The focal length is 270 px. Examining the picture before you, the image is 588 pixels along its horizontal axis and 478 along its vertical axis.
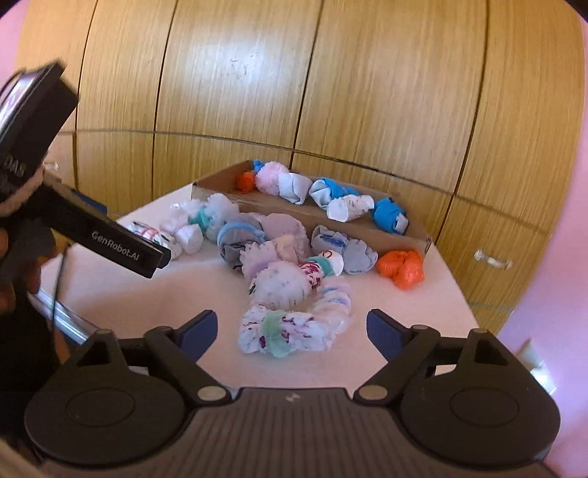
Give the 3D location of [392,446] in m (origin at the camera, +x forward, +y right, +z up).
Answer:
(0.040, 0.019, -0.036)

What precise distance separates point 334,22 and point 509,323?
2.792 ft

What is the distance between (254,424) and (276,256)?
0.612 ft

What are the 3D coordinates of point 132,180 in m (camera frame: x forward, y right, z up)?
(0.597, -0.419, 0.193)

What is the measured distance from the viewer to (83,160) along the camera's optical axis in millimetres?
592

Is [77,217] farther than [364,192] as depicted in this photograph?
No

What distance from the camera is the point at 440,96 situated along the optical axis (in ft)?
1.307

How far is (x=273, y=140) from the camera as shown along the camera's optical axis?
1.652 feet

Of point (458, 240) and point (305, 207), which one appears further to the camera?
point (458, 240)

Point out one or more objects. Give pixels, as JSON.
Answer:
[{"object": "mint-green tie", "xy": [275, 332]}]

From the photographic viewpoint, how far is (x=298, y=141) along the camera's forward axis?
0.498m

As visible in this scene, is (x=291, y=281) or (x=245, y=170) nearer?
(x=291, y=281)

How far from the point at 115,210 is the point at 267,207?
585 mm

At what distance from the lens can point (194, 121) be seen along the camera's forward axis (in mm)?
508

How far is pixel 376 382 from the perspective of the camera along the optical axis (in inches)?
2.40

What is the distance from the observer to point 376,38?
37.1cm

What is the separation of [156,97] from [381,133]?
498 millimetres

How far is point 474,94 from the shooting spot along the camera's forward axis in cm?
37.6
